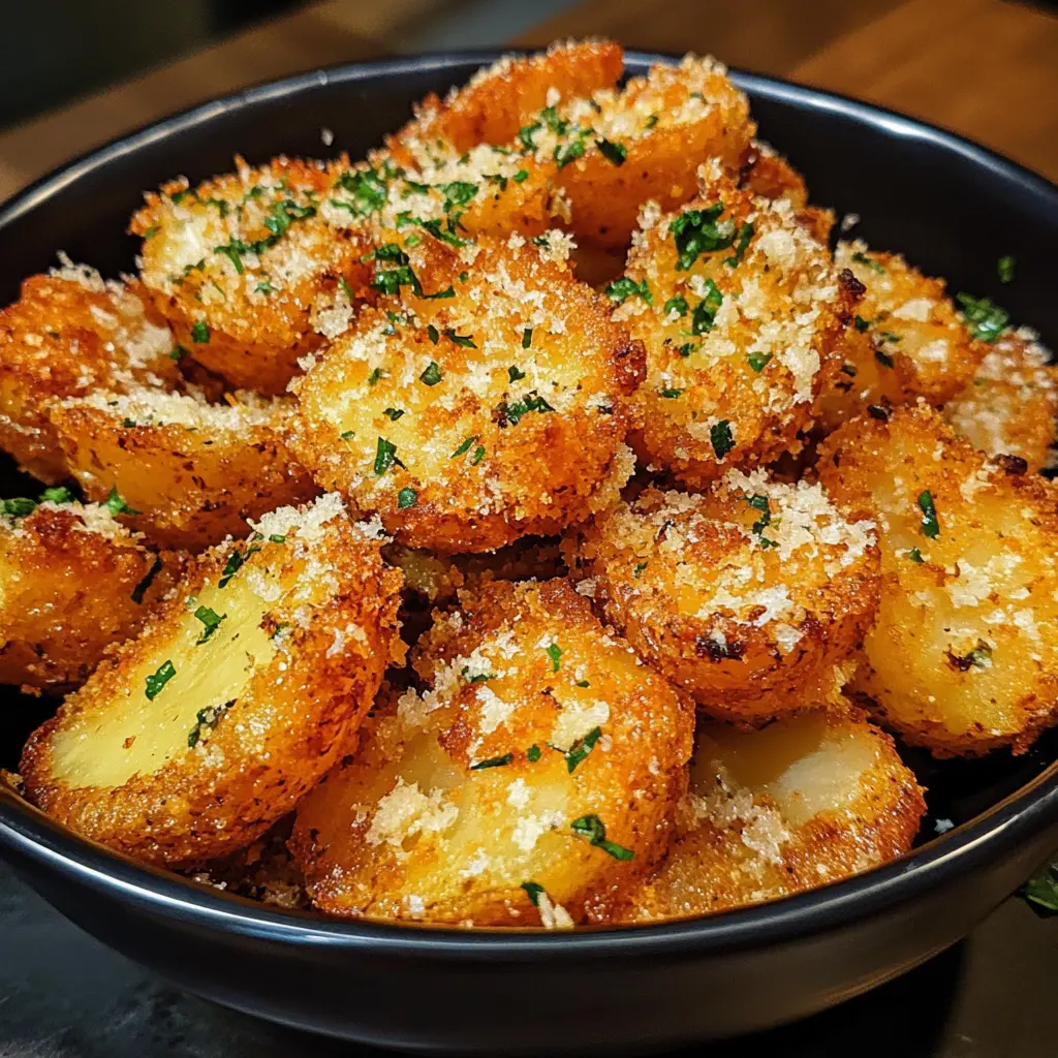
For the crispy potato half at (x=501, y=774), the width is four centimetres.
The chopped parsley at (x=699, y=234) lies at roughly twenty-four centimetres from the camera.
The distance from the camera to the crispy potato half at (x=501, y=774) is twenty-one centimetres.
